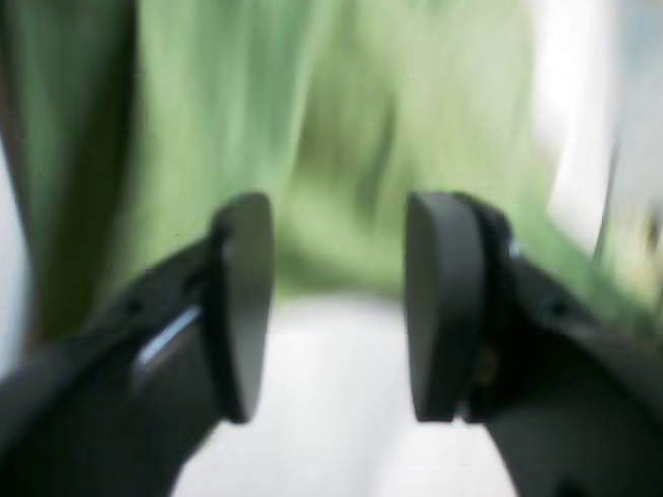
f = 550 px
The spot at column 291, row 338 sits 26.4 cm from the camera.
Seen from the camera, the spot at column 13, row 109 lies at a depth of 17.1 cm.
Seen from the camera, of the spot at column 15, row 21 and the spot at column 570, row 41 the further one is the spot at column 570, row 41.
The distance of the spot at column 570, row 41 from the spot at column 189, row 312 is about 49.9 cm.
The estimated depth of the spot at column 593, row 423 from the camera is 7.0 cm.
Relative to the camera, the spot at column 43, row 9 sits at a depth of 17.3 cm.
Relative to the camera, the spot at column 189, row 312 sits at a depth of 8.9 cm.
